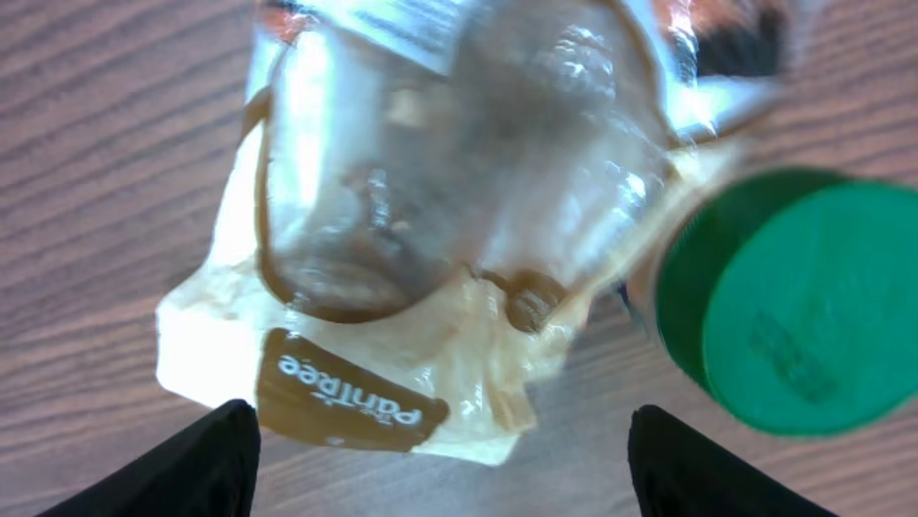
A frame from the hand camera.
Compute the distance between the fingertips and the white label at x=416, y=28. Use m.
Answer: 0.129 meters
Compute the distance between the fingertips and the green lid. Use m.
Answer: 0.083 meters
